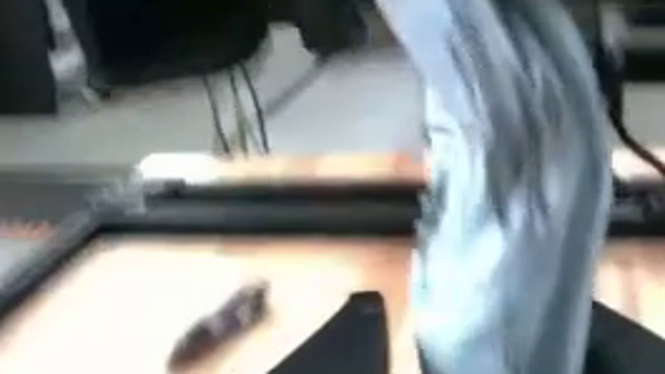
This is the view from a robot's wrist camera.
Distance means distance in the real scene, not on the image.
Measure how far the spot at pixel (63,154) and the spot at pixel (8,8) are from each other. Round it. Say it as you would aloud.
ninety-three centimetres

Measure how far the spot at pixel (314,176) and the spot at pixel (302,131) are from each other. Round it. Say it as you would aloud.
two hundred eighty-four centimetres

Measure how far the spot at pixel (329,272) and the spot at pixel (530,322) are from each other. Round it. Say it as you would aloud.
forty-nine centimetres

